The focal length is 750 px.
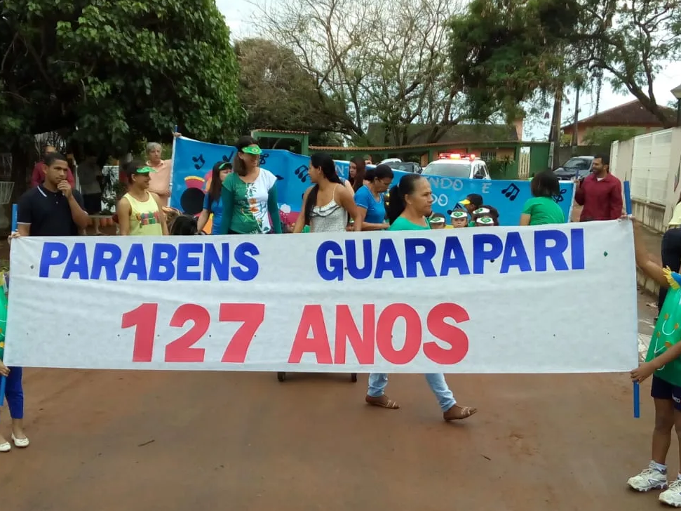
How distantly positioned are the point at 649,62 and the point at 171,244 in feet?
93.8

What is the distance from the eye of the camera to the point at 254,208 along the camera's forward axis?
19.7 feet

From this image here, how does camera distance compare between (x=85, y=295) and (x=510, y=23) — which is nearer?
(x=85, y=295)

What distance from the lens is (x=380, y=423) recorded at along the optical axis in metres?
4.96

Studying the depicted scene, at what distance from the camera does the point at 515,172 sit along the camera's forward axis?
34165 millimetres

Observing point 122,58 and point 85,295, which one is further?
point 122,58

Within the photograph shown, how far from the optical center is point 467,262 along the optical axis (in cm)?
418

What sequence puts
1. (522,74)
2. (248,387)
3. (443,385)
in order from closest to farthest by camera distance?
(443,385) < (248,387) < (522,74)

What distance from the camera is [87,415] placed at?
17.2 ft

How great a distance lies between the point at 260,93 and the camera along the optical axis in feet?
114

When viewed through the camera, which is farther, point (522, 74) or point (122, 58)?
point (522, 74)

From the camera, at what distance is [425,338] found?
4.16 m

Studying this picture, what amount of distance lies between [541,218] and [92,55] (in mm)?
9082

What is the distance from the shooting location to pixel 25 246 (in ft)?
14.9

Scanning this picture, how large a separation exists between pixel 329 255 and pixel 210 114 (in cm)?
1047

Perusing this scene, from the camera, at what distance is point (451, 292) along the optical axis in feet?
13.7

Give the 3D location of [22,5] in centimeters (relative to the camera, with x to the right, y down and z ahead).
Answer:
(-506, -397, 1230)

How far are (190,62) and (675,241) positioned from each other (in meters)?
8.96

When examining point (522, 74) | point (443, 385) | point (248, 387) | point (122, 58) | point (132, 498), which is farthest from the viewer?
point (522, 74)

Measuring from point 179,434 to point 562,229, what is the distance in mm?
2681

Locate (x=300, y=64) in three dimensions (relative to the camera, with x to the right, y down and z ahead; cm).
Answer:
(-178, -856, 3419)

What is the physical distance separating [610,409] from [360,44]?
97.4 ft

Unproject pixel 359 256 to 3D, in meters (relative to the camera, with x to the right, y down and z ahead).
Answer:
(0.11, 0.01, 4.30)
